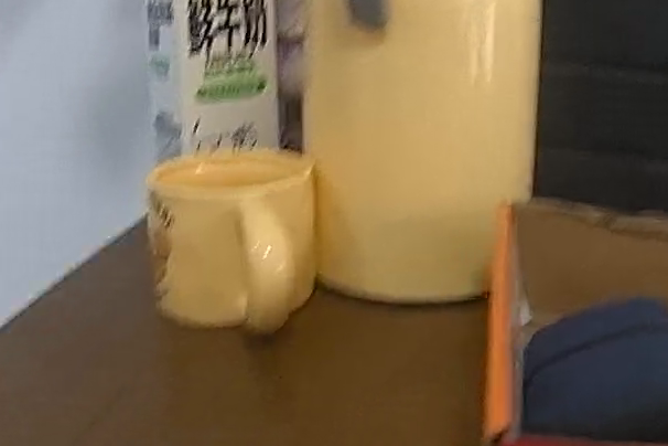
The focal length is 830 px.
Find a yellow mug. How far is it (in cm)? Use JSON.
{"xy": [227, 240], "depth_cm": 41.1}
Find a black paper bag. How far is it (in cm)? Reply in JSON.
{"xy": [657, 8], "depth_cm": 52.0}
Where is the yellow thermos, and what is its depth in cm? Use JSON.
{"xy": [426, 52], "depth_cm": 41.3}
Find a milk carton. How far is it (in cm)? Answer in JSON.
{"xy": [211, 35], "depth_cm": 49.8}
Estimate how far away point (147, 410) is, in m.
0.359
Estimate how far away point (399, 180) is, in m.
0.442
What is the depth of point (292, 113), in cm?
56.6
